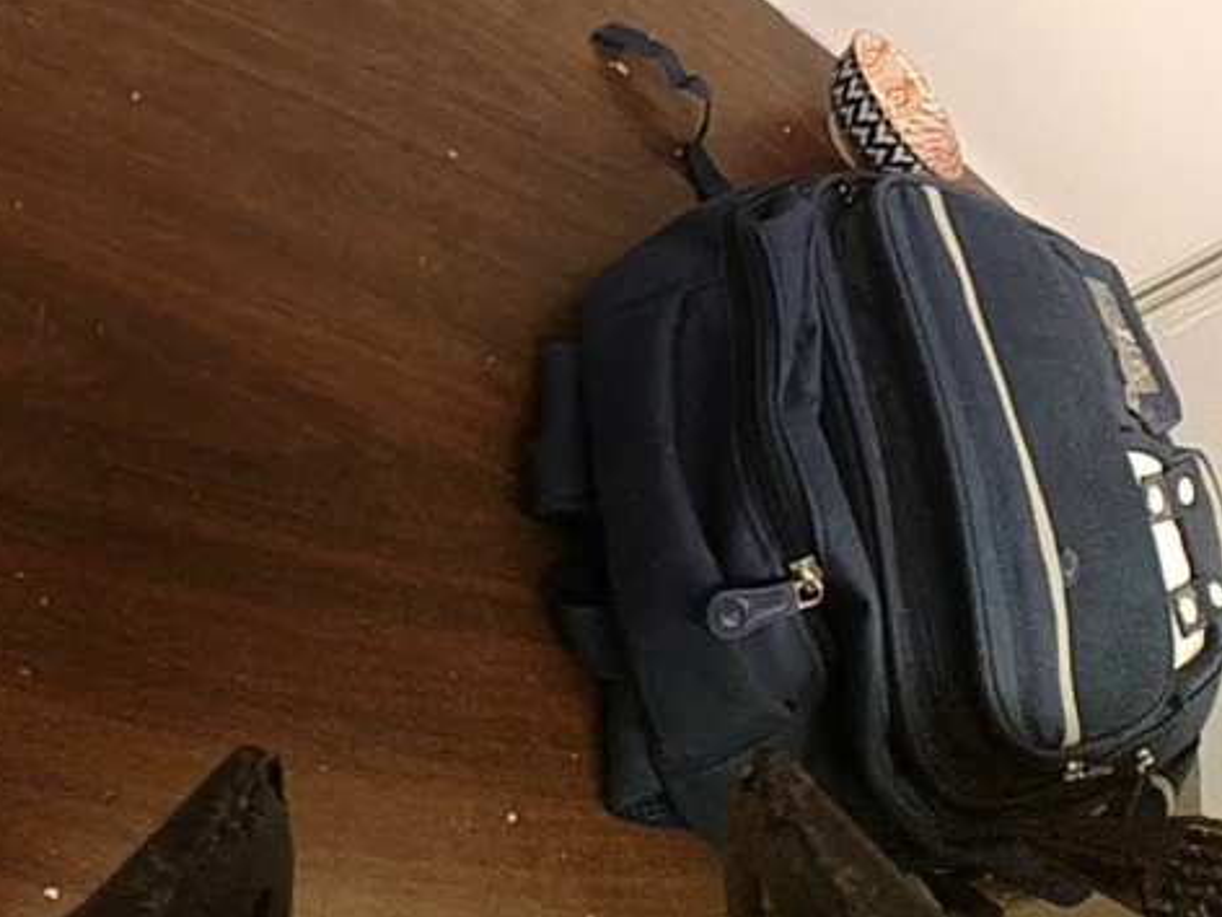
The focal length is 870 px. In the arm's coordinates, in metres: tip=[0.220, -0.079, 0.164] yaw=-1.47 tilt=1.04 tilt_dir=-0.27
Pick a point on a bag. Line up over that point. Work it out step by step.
Bag: at (897, 532)
Where the gripper would land: (207, 775)
Error right in the image ≈ 0.181 m
Error up in the image ≈ 0.074 m
Image right, in the arm's axes = (cos(yaw), sin(yaw)) = (cos(-1.47), sin(-1.47)) = (0.101, -0.995)
Image up, in the arm's axes = (-sin(yaw), cos(yaw)) = (0.995, 0.101)
Move = error right * image right + error up * image up = 0.181 * (0.101, -0.995) + 0.074 * (0.995, 0.101) = (0.092, -0.173) m
New position = tip + move = (0.220, -0.079) + (0.092, -0.173) = (0.312, -0.252) m
Length of the move = sqrt(0.092^2 + (-0.173)^2) = 0.196 m
Lined up already (within 0.02 m)? 0.196 >= 0.02, so no
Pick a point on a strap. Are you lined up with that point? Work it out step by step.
Strap: at (614, 34)
Where the gripper would land: (207, 775)
Error right in the image ≈ 0.151 m
Error up in the image ≈ 0.362 m
Image right, in the arm's axes = (cos(yaw), sin(yaw)) = (cos(-1.47), sin(-1.47)) = (0.101, -0.995)
Image up, in the arm's axes = (-sin(yaw), cos(yaw)) = (0.995, 0.101)
Move = error right * image right + error up * image up = 0.151 * (0.101, -0.995) + 0.362 * (0.995, 0.101) = (0.375, -0.114) m
New position = tip + move = (0.220, -0.079) + (0.375, -0.114) = (0.595, -0.193) m
Length of the move = sqrt(0.375^2 + (-0.114)^2) = 0.392 m
Lined up (within 0.02 m)? 0.392 >= 0.02, so no
